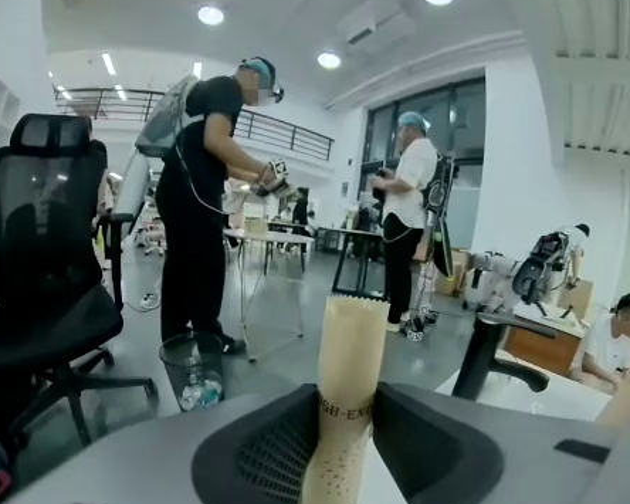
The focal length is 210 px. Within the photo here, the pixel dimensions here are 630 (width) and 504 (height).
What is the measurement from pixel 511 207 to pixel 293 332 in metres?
3.616

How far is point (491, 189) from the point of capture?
9.153 ft

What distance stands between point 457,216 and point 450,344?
315.3 cm

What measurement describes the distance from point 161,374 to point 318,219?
6095 mm

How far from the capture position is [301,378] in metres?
0.981

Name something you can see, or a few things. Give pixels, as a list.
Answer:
- upright tan paper sleeve [344,423]
- black office chair [50,281]

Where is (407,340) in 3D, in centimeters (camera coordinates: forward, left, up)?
(146.7, -71.4, -68.1)

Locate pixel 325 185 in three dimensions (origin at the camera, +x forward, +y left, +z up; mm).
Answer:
(6787, -314, 2146)

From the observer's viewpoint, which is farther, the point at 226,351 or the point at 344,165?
the point at 344,165

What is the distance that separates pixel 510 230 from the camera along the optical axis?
2.532 meters

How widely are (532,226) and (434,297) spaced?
1.918 m

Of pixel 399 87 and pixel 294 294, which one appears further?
pixel 399 87

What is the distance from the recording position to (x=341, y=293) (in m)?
2.410

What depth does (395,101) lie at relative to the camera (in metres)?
4.906

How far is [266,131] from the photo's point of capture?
559.5 cm

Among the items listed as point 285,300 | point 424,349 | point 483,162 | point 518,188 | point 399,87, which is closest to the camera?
point 424,349

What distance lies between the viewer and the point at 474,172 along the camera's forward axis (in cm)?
334.8

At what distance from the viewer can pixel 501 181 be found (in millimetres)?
2650
